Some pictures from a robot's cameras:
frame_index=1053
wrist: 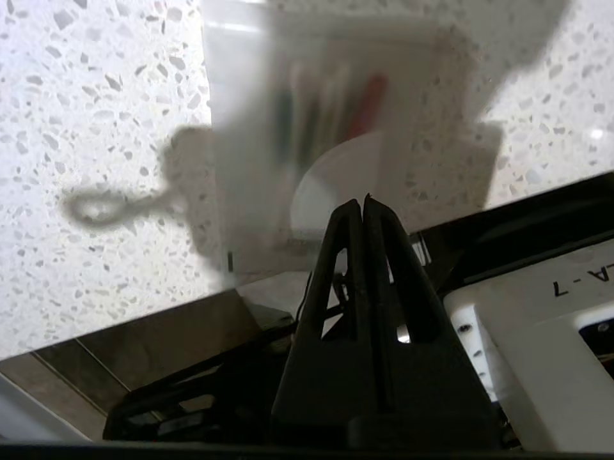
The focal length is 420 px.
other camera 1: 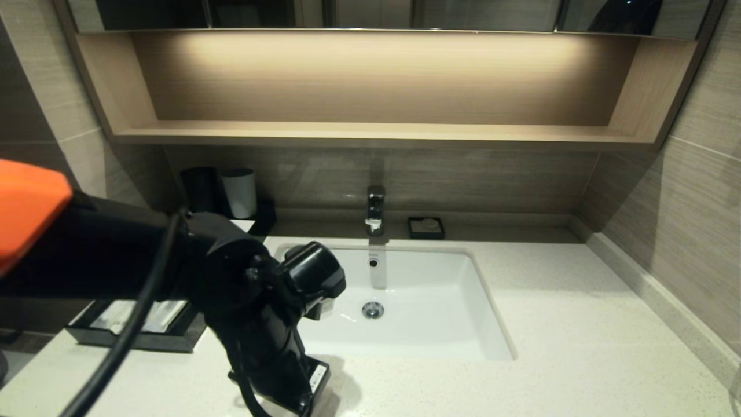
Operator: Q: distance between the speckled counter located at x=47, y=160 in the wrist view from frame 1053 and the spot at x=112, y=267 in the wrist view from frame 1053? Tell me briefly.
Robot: The distance is about 4.9 cm.
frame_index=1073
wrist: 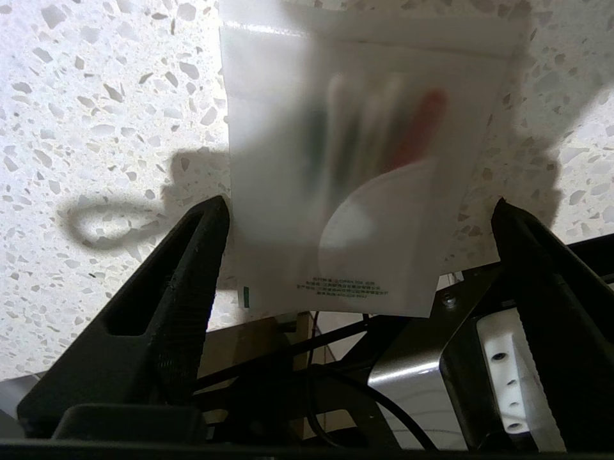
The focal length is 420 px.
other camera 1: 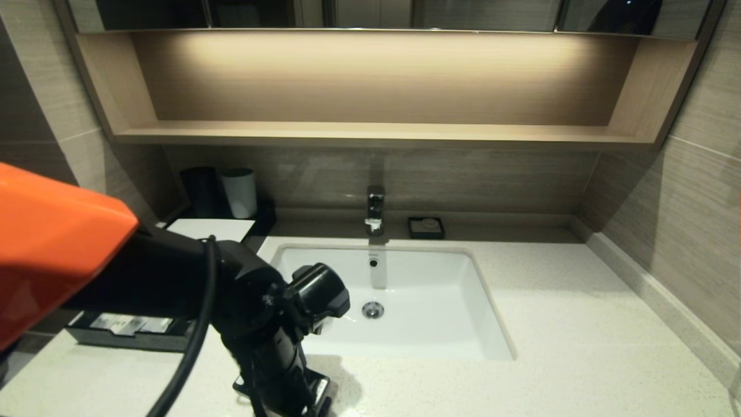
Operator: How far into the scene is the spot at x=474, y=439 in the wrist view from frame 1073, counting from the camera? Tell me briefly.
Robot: It's 32.7 cm away.
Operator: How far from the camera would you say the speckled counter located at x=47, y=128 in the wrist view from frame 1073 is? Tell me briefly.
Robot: About 11.9 cm.
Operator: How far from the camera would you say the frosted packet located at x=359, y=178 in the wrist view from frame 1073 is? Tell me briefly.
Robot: Somewhere near 11.7 cm.
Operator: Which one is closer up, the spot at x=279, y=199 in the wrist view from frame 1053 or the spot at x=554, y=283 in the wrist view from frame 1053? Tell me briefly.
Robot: Going with the spot at x=279, y=199 in the wrist view from frame 1053.
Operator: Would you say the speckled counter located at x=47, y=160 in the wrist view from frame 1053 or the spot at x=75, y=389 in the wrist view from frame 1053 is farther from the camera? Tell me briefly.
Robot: The spot at x=75, y=389 in the wrist view from frame 1053, it's more distant.
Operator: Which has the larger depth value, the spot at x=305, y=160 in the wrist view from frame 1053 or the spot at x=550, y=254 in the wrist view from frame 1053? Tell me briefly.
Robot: My answer is the spot at x=550, y=254 in the wrist view from frame 1053.
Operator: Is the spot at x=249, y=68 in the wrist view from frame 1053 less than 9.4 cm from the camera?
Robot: no
